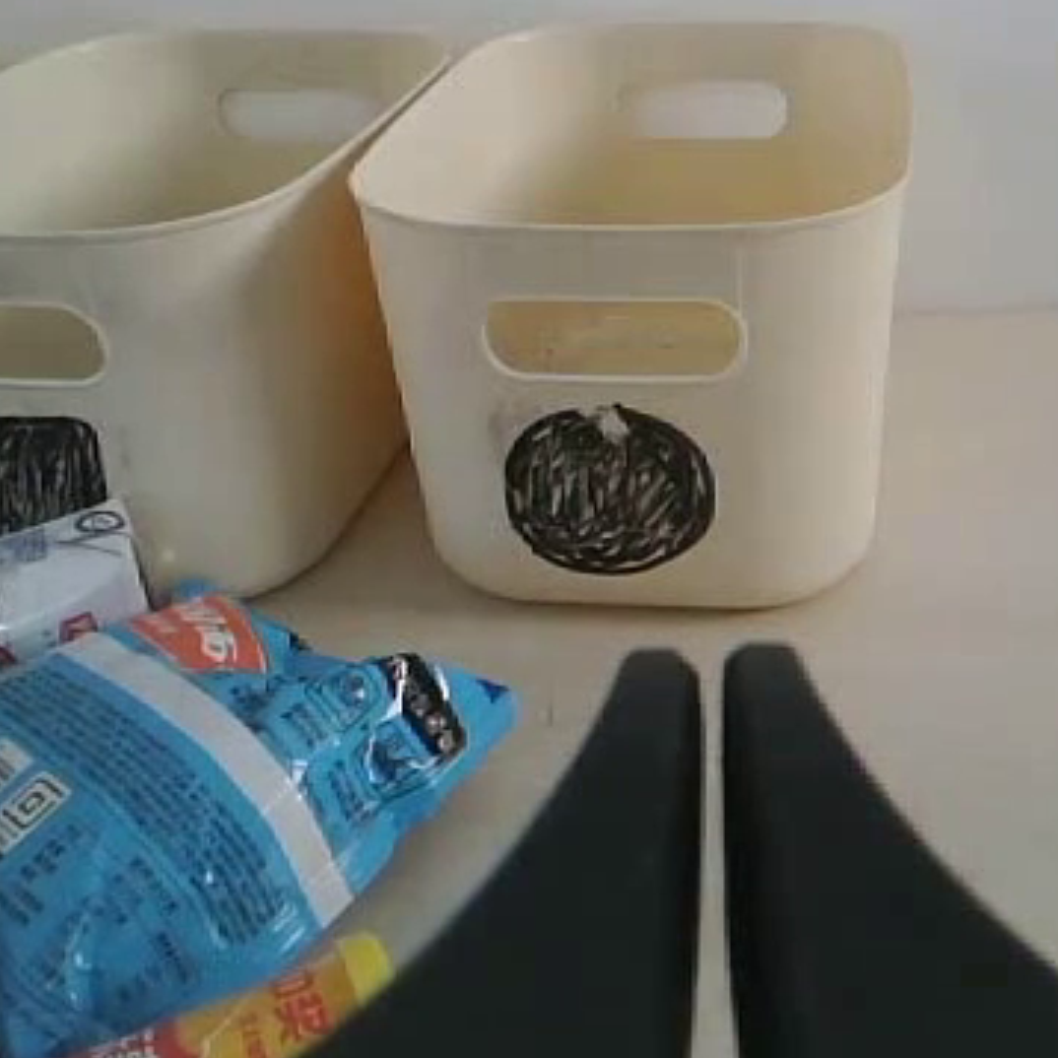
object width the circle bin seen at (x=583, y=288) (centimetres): 15.7
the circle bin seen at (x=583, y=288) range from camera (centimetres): 42.3
